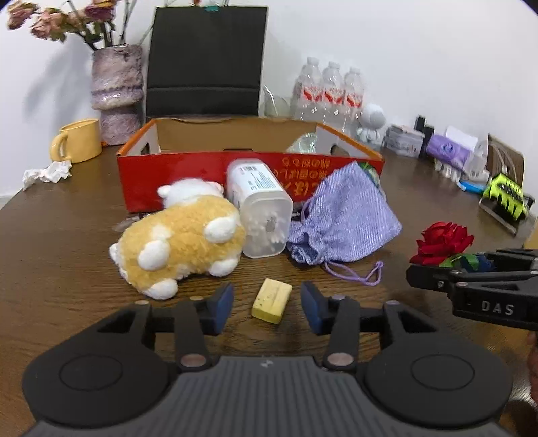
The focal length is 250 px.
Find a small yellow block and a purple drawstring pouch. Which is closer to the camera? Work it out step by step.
Small yellow block: pixel (271, 300), depth ≈ 17.2 cm
Purple drawstring pouch: pixel (343, 219), depth ≈ 25.4 cm
Depths: 17.2 < 25.4
Closer to the camera: small yellow block
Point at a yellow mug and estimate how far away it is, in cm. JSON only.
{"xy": [77, 141], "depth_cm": 37.9}
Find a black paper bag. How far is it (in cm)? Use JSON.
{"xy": [205, 64], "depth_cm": 44.5}
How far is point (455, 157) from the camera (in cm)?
52.4
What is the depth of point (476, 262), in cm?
15.5
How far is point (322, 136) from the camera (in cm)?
46.9
